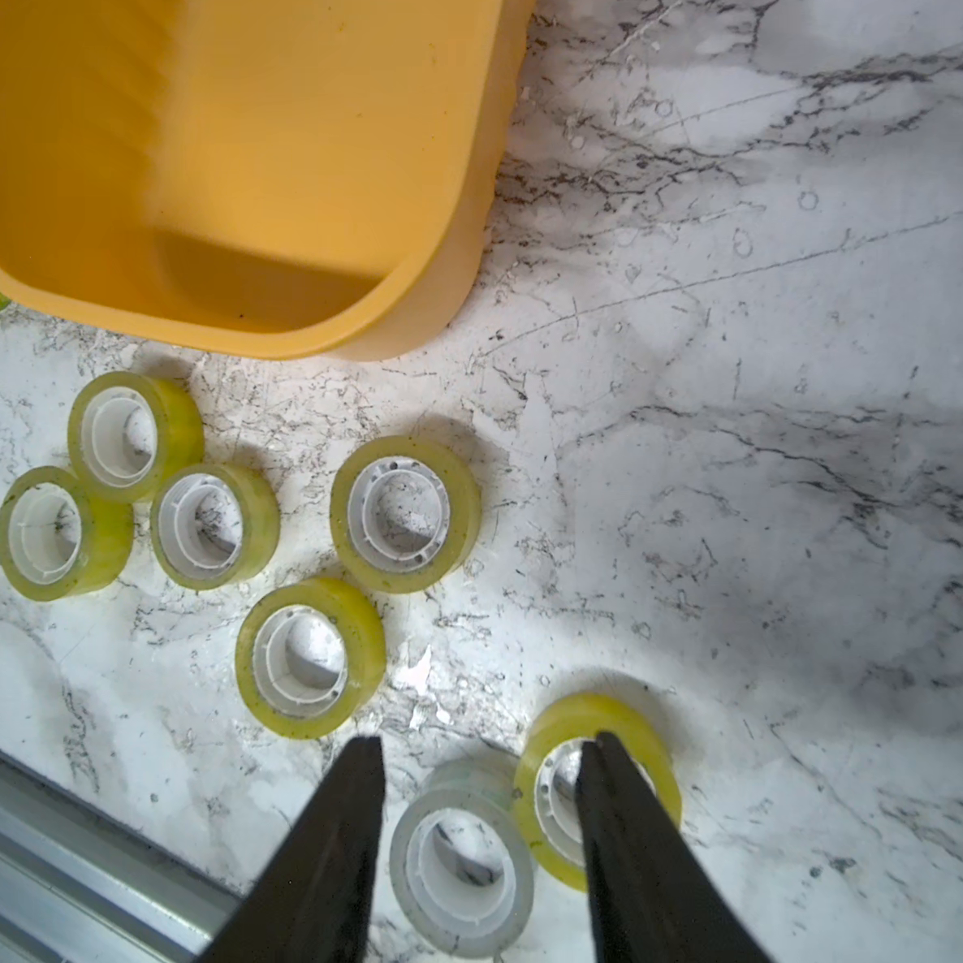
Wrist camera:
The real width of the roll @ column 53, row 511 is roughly 51 millimeters.
